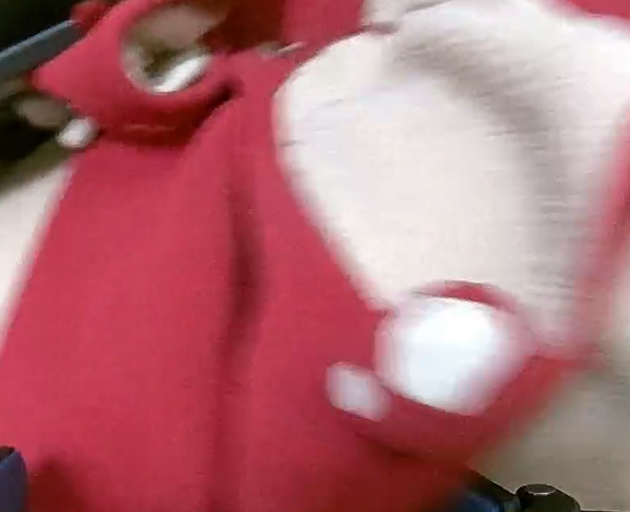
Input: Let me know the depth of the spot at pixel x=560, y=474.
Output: 6.1 in, roughly.
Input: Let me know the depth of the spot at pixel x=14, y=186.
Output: 16.0 in, roughly.
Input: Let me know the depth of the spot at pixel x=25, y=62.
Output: 11.9 in, roughly.
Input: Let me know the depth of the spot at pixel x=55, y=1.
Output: 11.8 in, roughly.
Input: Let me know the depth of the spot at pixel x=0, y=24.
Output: 11.3 in, roughly.
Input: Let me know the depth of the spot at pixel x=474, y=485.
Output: 4.5 in, roughly.
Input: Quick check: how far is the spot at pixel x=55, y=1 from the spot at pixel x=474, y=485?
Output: About 12.8 in apart.
